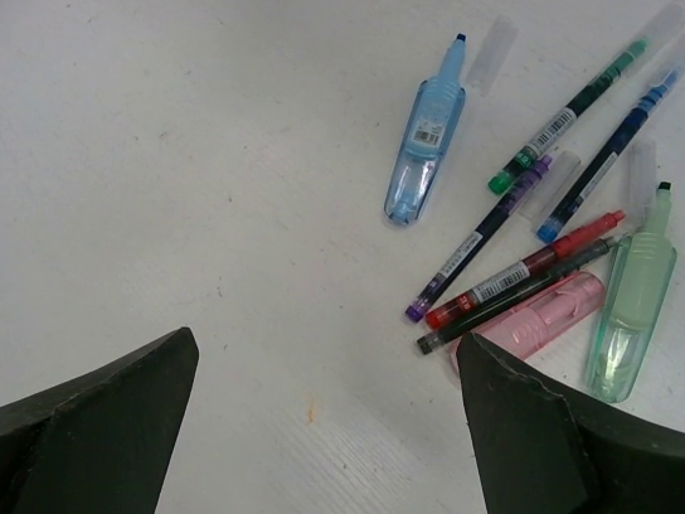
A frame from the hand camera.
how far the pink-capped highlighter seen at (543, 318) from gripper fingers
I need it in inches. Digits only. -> 5.7
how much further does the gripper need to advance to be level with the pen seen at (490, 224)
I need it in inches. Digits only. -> 4.4
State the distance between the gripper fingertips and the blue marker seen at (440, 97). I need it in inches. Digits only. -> 7.2
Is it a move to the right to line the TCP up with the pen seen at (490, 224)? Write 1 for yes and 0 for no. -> 1
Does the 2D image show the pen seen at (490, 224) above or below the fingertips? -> above
